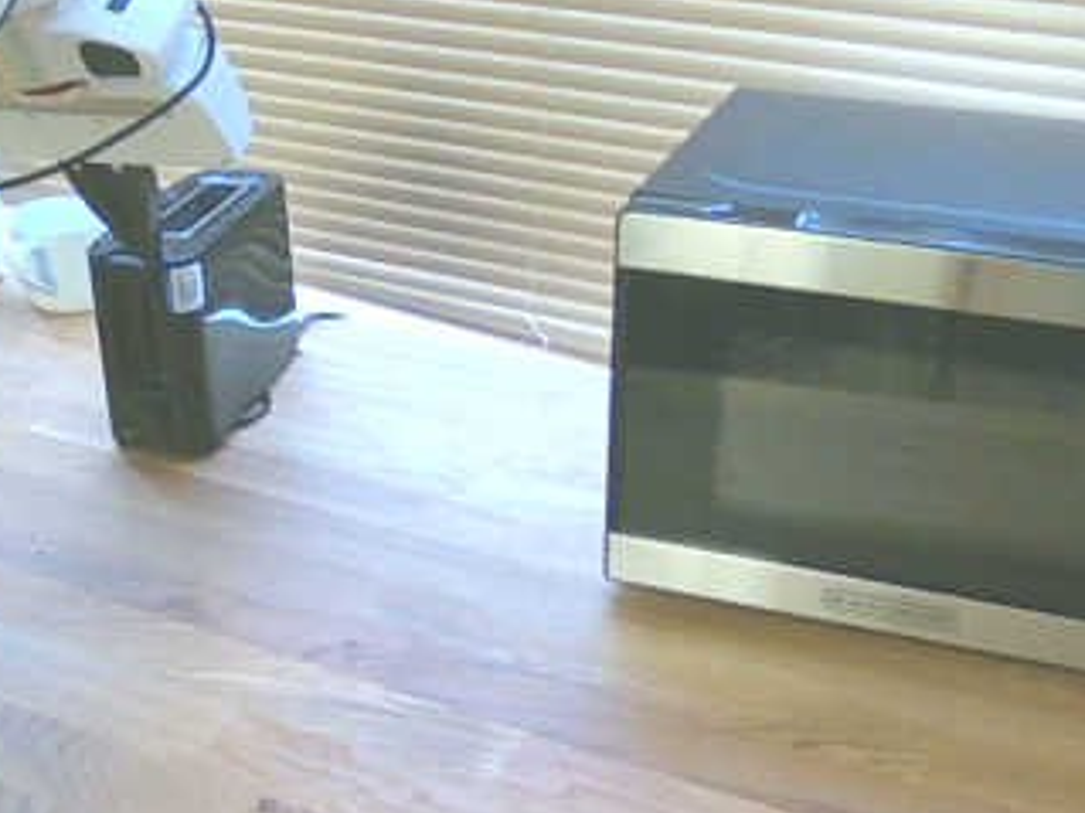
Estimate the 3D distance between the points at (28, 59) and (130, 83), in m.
0.052
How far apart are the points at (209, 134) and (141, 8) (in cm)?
7.7
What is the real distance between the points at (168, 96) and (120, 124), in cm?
4.4
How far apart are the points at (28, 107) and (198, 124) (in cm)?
10.6
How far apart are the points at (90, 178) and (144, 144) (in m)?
0.067
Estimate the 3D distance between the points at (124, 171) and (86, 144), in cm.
3.0
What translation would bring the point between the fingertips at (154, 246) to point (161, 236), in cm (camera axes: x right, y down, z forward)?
0.7, -0.5, -0.8
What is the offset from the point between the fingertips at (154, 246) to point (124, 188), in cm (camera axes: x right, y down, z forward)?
-0.1, -2.4, -6.2
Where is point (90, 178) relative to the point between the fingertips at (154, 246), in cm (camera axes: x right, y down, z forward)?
-2.1, -3.0, -6.4
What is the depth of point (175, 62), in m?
0.732
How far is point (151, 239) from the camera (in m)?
0.872
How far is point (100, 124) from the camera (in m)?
0.779
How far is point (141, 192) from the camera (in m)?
0.838
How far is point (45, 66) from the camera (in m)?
0.718
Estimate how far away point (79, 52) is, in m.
0.712
